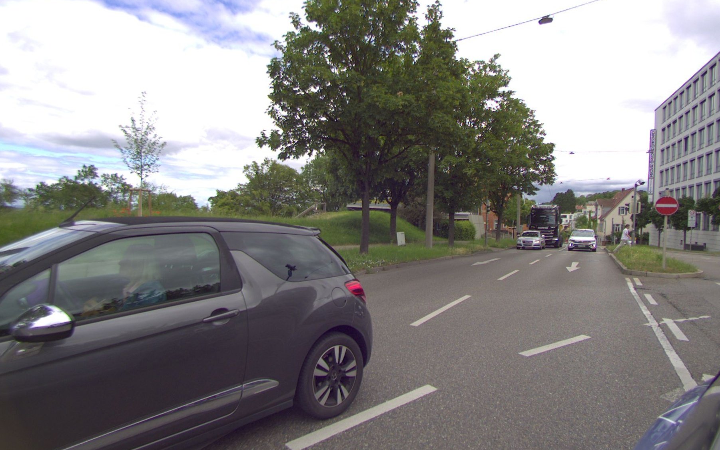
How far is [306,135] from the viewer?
1296 centimetres

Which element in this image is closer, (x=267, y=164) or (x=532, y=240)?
(x=532, y=240)

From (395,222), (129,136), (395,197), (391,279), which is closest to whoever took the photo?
(391,279)

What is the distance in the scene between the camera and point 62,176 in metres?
76.0

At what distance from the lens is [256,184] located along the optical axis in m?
75.3

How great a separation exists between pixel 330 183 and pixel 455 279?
1680 cm

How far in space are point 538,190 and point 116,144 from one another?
1204 inches

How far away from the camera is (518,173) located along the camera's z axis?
31.2 m

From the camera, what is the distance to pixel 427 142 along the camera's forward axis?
13.4 m

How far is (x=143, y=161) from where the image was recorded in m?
14.1

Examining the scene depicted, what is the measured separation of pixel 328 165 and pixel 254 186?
5057 cm

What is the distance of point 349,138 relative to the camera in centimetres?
1400

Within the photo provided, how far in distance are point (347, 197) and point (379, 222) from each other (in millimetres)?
8310

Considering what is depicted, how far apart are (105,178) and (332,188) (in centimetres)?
7253

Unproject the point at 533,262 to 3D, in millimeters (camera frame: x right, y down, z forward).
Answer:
(7050, 1453, 16222)

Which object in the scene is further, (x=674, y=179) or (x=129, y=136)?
(x=674, y=179)

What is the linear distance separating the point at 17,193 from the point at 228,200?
32940mm

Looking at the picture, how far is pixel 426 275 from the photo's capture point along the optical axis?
1114cm

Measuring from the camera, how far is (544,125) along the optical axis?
31899 mm

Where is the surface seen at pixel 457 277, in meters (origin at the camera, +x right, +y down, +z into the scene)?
(2.65, 1.37, 10.81)

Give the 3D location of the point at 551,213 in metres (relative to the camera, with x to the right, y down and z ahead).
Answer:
(16.65, -1.00, 34.70)

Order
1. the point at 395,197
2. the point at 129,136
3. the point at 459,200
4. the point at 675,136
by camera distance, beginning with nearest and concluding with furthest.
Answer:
1. the point at 129,136
2. the point at 459,200
3. the point at 395,197
4. the point at 675,136

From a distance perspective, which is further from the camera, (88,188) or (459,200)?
(88,188)
